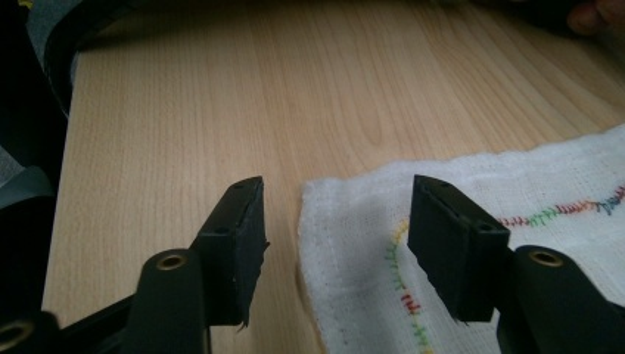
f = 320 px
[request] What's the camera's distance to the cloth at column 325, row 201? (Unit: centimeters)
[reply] The cloth at column 325, row 201 sits about 12.6 cm away.
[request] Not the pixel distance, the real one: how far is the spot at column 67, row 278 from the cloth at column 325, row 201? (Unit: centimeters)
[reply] Looks like 9.3 cm.
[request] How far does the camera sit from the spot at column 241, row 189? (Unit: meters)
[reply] Looks like 0.087 m.
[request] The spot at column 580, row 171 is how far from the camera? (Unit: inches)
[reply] I'd estimate 5.5 in.
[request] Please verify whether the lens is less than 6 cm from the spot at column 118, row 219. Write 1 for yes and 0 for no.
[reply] 0
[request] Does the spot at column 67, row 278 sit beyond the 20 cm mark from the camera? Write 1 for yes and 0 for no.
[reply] 0
